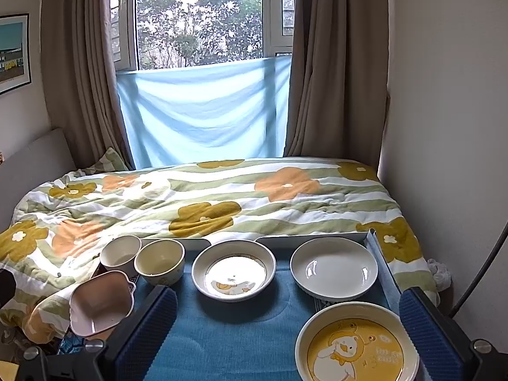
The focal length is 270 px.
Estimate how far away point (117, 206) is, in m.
0.988
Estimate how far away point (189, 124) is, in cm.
145.4
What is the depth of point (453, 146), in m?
0.748
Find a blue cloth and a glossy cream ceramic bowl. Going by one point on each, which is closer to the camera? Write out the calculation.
Blue cloth: pixel (229, 110), depth ≈ 143.8 cm
Glossy cream ceramic bowl: pixel (334, 269), depth ≈ 51.8 cm
Comparison: 51.8 < 143.8
Closer to the camera: glossy cream ceramic bowl
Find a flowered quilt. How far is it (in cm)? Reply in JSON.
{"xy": [62, 224], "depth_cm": 81.8}
